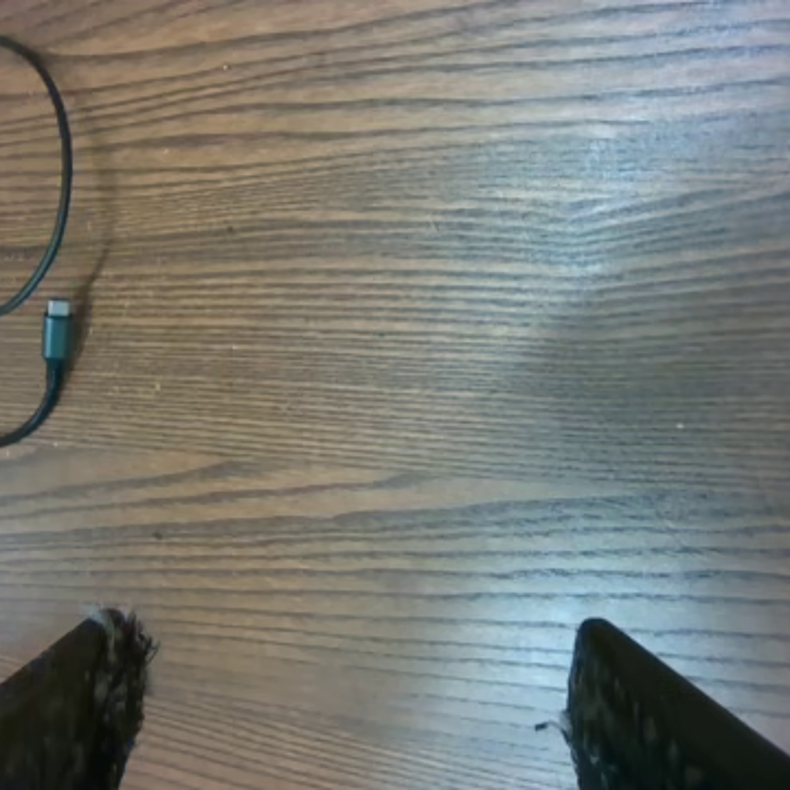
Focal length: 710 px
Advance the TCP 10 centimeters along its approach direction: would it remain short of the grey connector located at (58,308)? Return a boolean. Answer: True
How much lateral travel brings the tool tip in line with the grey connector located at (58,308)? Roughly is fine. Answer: 13 centimeters to the left
